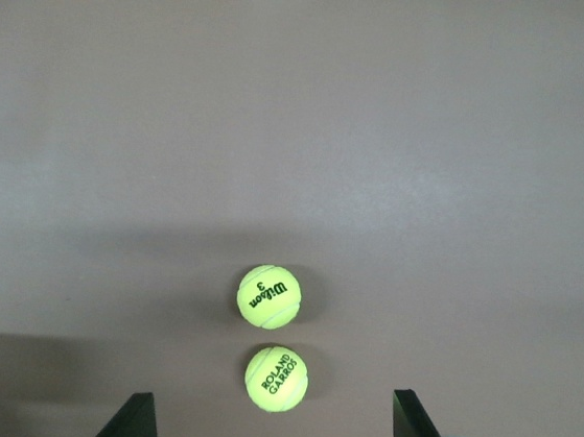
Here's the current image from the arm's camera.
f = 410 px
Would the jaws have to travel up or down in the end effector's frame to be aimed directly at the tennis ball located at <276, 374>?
down
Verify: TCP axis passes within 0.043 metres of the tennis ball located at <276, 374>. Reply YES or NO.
NO
